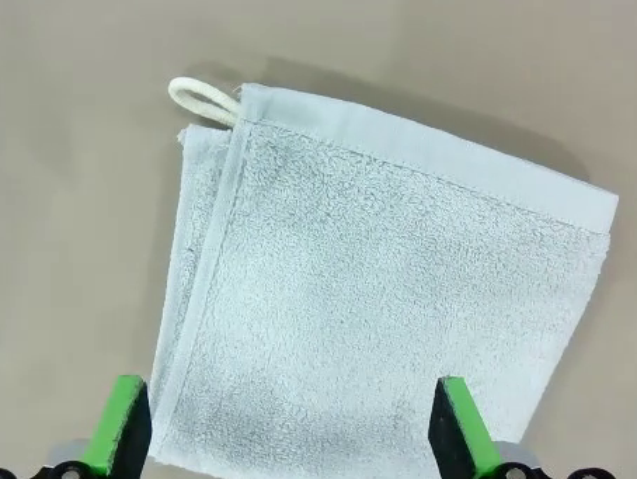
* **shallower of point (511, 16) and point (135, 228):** Point (511, 16)
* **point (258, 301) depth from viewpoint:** 21.5 centimetres
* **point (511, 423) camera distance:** 23.3 centimetres
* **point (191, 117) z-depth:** 21.1 centimetres
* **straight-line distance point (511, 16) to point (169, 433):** 25.1 centimetres
